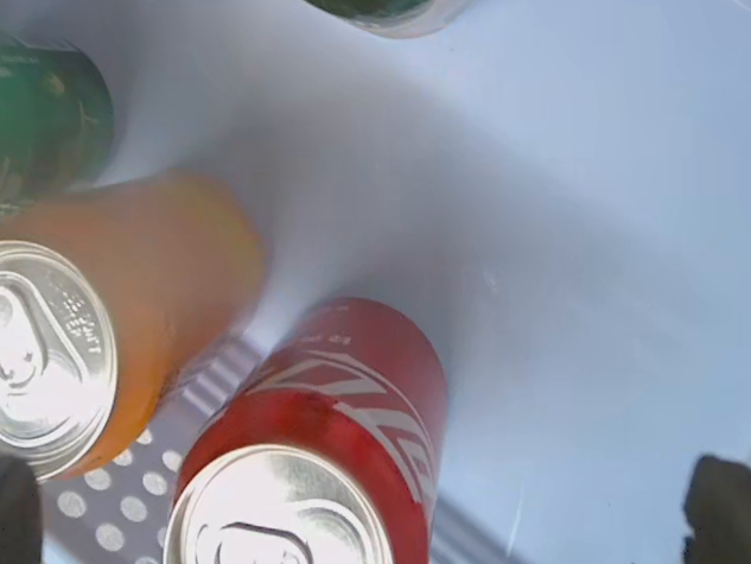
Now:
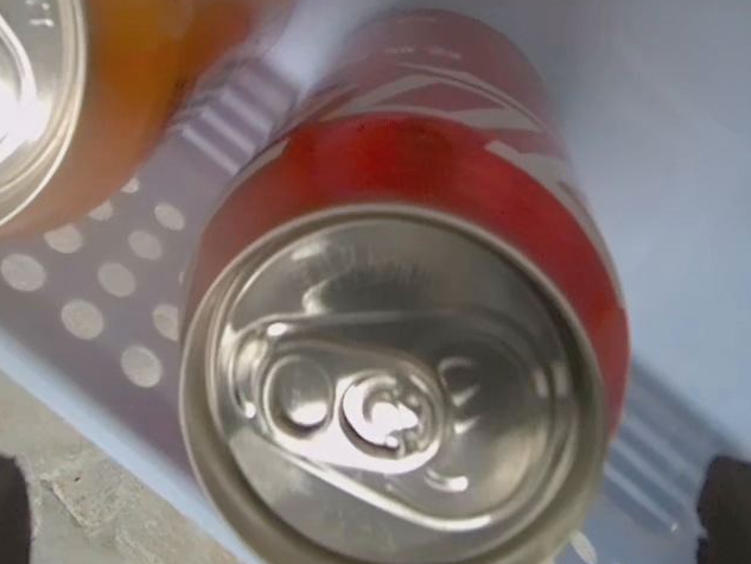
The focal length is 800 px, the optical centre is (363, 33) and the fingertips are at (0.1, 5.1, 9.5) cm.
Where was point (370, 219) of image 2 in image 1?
[270, 450]
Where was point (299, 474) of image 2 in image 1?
out of view
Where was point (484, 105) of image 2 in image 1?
[351, 378]
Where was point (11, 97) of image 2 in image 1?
[77, 392]
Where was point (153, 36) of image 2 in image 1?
[153, 353]
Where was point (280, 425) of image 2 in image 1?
out of view
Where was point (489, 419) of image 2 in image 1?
out of view
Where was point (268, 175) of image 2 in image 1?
[218, 427]
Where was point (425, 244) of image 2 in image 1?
[300, 465]
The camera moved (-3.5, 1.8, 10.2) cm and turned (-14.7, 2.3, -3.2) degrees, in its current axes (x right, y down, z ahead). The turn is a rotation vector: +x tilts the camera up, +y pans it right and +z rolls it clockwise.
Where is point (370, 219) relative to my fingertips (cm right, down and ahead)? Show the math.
Match in image 1: (270, 450)
Lens distortion: small
With the camera's turn undone = (270, 450) rotated by (14.7, -2.3, 3.2) degrees = (231, 211)
Shift in x = 231 − 370 = -139 px
Pixels from centre = 231 − 363 = -132 px
Depth = (focal length × move right − pixels from centre × move ahead) ÷ shift = (800 × (-3.5) − (-132) × 10.2) ÷ (-139) = (-2800 − (-1346.4)) ÷ (-139) = -1453.6 ÷ (-139) = 10.5 cm
Right of the camera ≈ 0.1 cm
Down from the camera ≈ 2.2 cm
From the fingertips = (right, down, depth) − fingertips = (0.1, 2.2, 10.5) − (0.1, 5.1, 9.5) = (0.0, -2.9, 1.0) cm
Is that point where the fingertips would close? no
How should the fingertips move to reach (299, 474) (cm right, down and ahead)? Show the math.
Match in image 1: out of view, so can't triangulate
Estimated depth ≈ 10.7 cm
Right of the camera ≈ -0.8 cm
Down from the camera ≈ 5.5 cm
From the fingertips = (right, down, depth) − fingertips = (-0.8, 5.5, 10.7) − (0.1, 5.1, 9.5) = (-0.9, 0.4, 1.2) cm
Is that point where the fingertips would close? maybe
